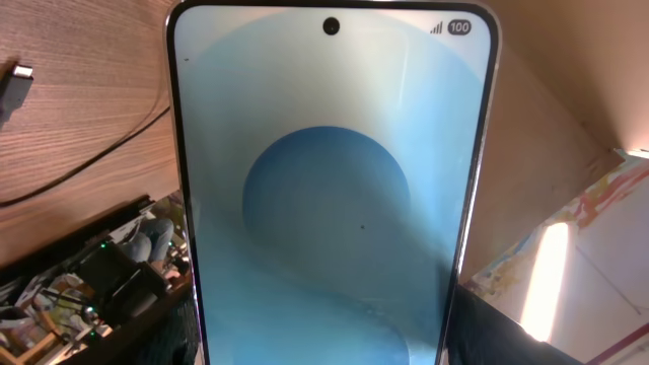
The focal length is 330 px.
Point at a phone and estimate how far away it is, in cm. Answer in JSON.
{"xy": [330, 90], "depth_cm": 6.9}
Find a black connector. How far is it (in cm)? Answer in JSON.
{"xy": [16, 81], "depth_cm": 19.3}
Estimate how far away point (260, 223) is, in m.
0.079
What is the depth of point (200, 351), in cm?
9.2
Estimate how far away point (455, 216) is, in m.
0.078
